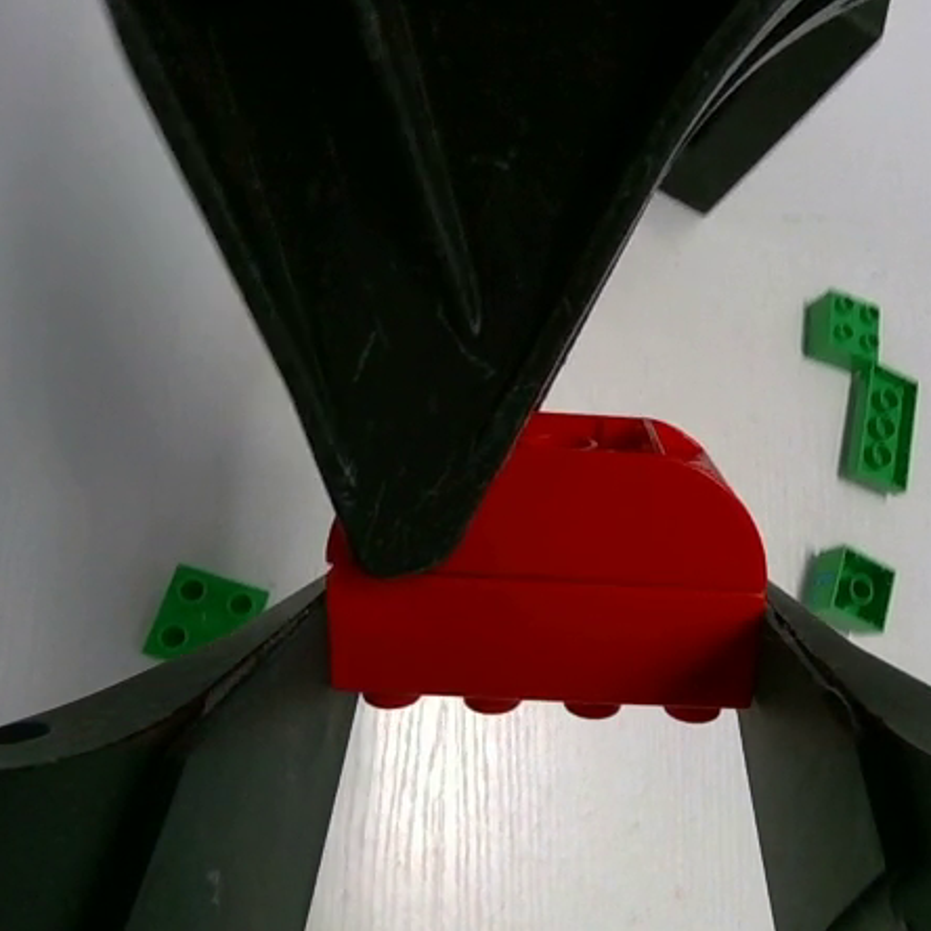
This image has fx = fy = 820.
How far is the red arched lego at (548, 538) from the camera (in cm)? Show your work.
Physical size ≈ 4.4 cm
Edges: (540, 699), (555, 414)
Apparent size = sqrt((555 - 540)^2 + (699 - 414)^2) = 285 px
Depth = focal length * physical size / apparent size = 820 * 4.4 / 285 = 12.7 cm
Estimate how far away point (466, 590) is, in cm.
11.6
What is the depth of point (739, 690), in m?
0.123
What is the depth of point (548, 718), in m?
0.330
